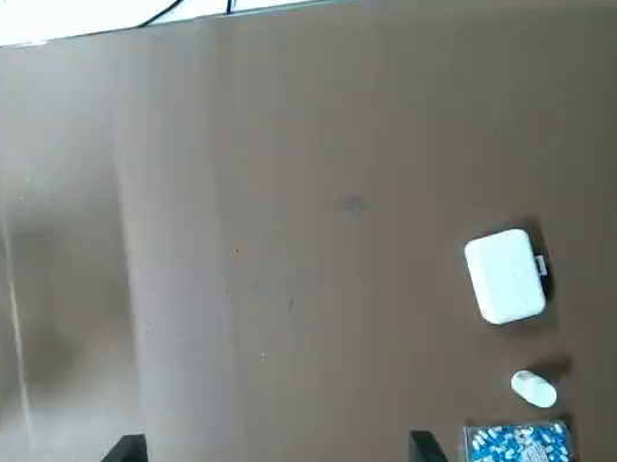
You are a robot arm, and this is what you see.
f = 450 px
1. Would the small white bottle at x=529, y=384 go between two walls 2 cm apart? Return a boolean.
false
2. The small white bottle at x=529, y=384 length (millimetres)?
about 61 mm
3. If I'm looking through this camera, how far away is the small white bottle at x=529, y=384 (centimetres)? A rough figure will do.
about 54 cm
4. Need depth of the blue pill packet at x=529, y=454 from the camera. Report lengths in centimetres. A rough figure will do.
about 57 cm
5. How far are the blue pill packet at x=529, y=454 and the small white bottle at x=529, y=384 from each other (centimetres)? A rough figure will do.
about 10 cm
